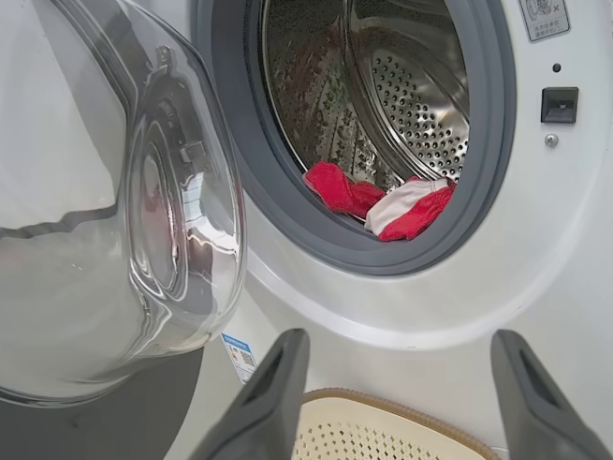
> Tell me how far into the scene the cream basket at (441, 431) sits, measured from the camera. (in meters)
approximately 0.455 m
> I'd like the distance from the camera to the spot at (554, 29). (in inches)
approximately 10.7 in
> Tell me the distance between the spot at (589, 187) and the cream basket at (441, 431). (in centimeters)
approximately 30.2 cm
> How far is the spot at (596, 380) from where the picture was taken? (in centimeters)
approximately 31.6 cm
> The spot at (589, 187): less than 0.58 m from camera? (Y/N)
Y
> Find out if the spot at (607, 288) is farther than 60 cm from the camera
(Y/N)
N
